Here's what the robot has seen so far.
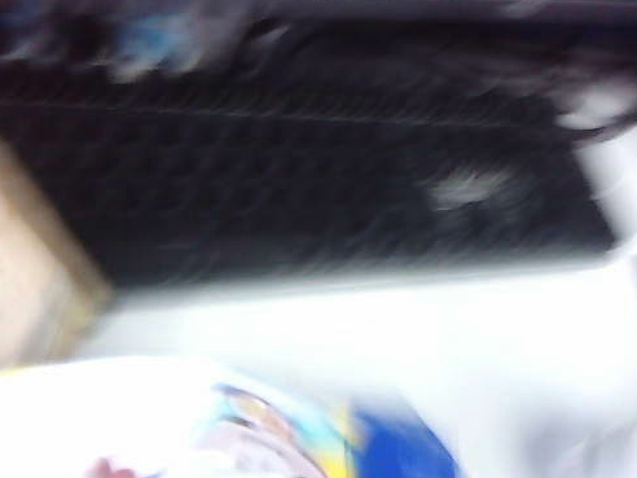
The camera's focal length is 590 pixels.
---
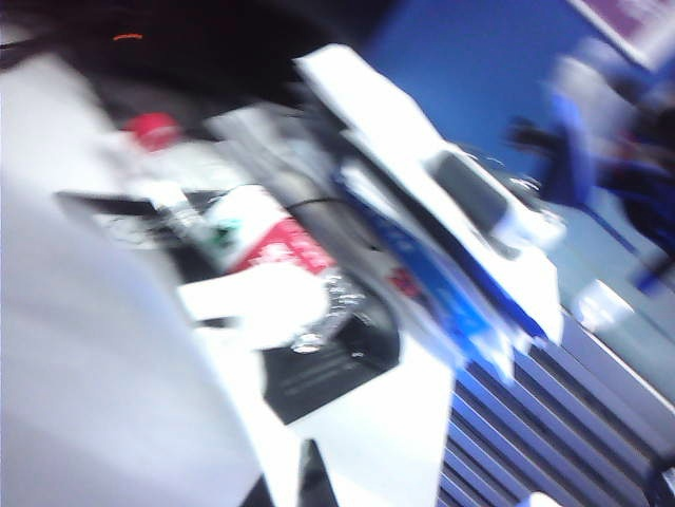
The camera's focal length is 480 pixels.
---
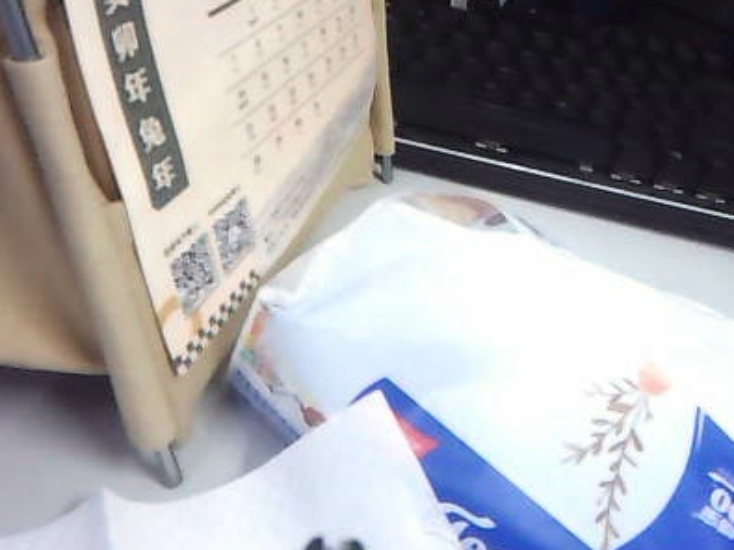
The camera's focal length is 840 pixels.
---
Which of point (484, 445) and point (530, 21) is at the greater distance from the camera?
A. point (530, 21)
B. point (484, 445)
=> A
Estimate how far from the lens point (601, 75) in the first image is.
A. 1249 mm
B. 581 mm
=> B
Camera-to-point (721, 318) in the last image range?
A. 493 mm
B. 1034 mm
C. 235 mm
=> C
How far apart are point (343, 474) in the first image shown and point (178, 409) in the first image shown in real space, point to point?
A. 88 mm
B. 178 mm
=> A
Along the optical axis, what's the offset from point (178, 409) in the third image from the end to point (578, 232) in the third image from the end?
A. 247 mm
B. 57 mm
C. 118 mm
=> C
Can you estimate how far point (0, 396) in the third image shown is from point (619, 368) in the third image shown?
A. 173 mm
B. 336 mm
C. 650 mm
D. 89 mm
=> A
